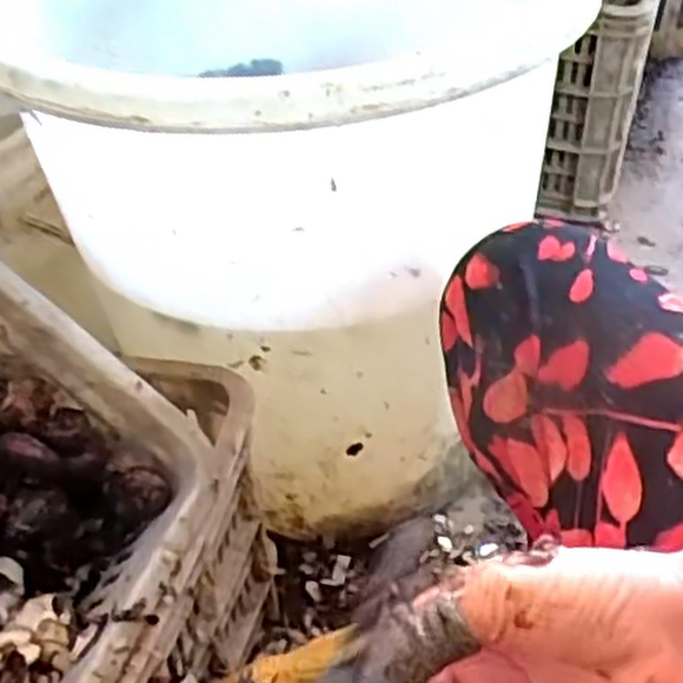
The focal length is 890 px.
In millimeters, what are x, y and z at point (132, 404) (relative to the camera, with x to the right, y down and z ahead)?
(-129, 39, 567)

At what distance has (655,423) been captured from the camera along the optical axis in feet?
1.342

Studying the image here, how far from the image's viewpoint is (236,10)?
0.928 meters

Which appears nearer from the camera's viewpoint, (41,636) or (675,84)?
(41,636)

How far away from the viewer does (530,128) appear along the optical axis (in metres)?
0.582

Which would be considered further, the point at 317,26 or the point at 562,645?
the point at 317,26

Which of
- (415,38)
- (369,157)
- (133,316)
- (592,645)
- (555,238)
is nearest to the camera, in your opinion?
(592,645)

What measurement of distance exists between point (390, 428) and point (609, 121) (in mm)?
647

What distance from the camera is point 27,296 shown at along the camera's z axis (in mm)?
542

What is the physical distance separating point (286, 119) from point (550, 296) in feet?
0.583

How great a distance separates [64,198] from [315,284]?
8.46 inches

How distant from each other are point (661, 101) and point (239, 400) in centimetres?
122.2

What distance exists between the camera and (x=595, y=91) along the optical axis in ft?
3.779

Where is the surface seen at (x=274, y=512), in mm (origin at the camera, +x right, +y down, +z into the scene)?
(-61, 158, 832)

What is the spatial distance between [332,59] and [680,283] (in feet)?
1.858

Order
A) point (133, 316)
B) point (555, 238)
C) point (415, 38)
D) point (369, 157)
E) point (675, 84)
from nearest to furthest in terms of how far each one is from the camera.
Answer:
point (555, 238), point (369, 157), point (133, 316), point (415, 38), point (675, 84)

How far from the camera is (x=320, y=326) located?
651 mm

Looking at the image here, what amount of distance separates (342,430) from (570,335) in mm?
320

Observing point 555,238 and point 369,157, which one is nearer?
point 555,238

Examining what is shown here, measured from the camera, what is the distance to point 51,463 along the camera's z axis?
21.45 inches

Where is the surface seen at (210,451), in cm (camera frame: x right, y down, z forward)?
(-8.3, 7.0, 58.1)

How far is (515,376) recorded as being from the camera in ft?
1.515

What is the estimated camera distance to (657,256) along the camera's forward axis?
121.2 cm
